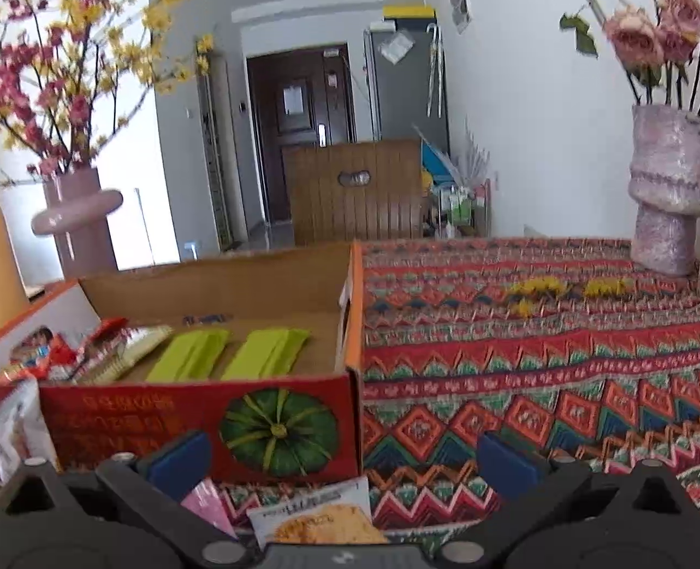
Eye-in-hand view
dist the counter at pixel (563,380) to the pink packet at pixel (208,506)? Measure in cm. A rough figure will do.

24

Give me the range from the camera to the counter at pixel (563,380). Measure in cm. A rough figure will do.

26

From the camera, how far is the spot at pixel (178,114)? Measure in cm. A rough figure will do.

278

Does the spot at pixel (134,53) appear deeper in the image than the pink packet at pixel (208,506)? Return a boolean.

true

Compute the depth of the spot at pixel (387,112) in camera coordinates. Measure in cm. A rough figure will do.

285

How much distance separates the camera from the spot at pixel (512,460)? Measure in cm. A rough figure will do.

10

